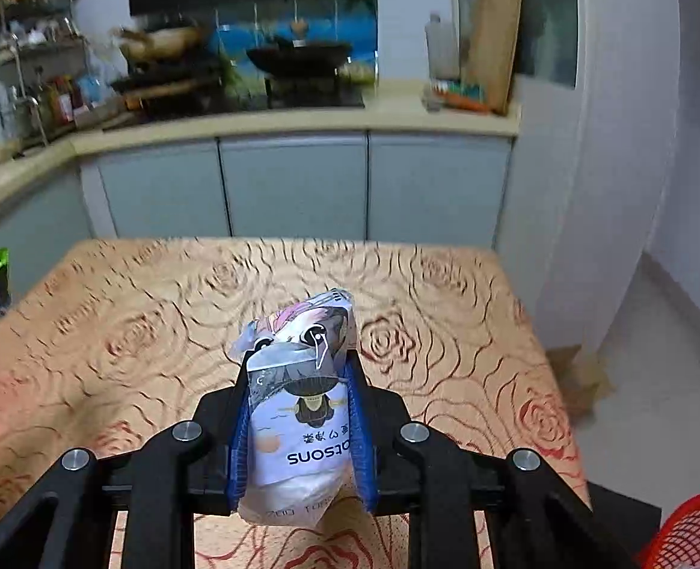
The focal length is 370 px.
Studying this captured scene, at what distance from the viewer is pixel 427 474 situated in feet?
0.222

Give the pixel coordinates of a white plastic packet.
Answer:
[299,420]

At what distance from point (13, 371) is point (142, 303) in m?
0.182

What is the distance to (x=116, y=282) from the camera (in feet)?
1.357

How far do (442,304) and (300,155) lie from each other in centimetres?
59.4

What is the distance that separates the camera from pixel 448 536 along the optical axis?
2.03 inches

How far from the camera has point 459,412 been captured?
0.928 ft

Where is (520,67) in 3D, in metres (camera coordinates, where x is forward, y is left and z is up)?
(0.747, -0.450, 0.533)

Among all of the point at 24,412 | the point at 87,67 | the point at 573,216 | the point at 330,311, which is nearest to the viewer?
the point at 330,311

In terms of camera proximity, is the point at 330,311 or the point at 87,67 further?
the point at 87,67

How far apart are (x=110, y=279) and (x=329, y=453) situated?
1.472 ft

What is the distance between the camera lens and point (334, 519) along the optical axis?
210 mm

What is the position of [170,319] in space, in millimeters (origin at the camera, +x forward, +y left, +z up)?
(364, 191, -39)

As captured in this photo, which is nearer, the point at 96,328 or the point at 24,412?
the point at 24,412

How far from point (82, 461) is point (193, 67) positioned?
41.94 inches

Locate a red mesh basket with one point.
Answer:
(696, 558)

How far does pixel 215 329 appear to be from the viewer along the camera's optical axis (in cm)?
35.5

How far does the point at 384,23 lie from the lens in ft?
3.602

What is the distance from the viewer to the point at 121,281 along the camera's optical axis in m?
0.417
